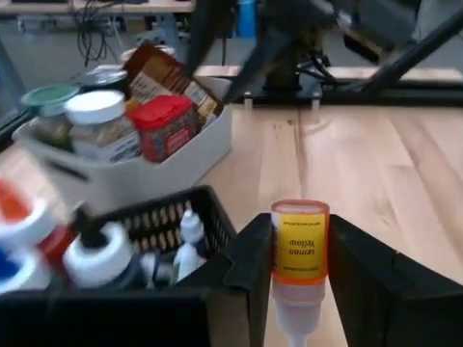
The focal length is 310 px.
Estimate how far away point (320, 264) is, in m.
0.095
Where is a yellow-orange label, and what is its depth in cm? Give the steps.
Location: (301, 227)
Edge pixels: (300, 215), (300, 279)
Size in the image = 279 - 215 = 64 px
Physical size ~ 1.9 cm
Distance = focal length * physical size / size in the image = 310 * 1.9 / 64 = 9.2 cm
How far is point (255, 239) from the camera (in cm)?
8.4
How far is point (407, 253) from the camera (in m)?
0.275
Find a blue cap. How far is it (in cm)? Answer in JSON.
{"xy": [1, 268], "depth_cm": 14.1}
